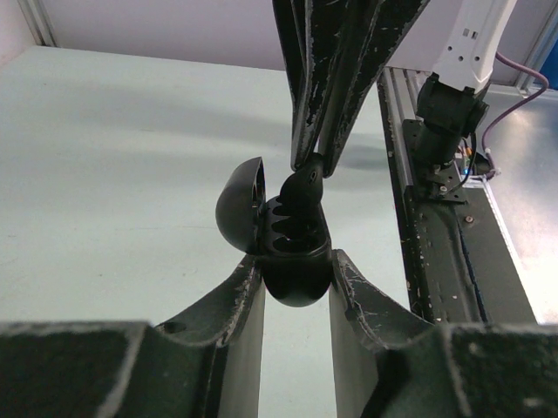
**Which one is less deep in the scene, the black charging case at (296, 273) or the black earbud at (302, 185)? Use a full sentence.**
Between the black charging case at (296, 273) and the black earbud at (302, 185), the lens is nearest to the black charging case.

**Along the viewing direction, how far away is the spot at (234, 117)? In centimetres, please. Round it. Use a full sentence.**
The image puts the spot at (234, 117) at a depth of 65 centimetres.

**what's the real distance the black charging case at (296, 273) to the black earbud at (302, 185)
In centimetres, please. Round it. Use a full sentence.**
Measured point to point, the black charging case at (296, 273) and the black earbud at (302, 185) are 4 centimetres apart.

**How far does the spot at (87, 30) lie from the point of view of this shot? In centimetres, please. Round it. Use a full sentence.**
Along the camera's viewing axis, the spot at (87, 30) is 82 centimetres out.

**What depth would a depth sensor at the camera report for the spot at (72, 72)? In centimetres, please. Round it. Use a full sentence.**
From the lens, the spot at (72, 72) is about 73 centimetres away.

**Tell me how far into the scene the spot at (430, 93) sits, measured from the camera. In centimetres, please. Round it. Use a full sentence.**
Looking through the camera, the spot at (430, 93) is about 49 centimetres away.

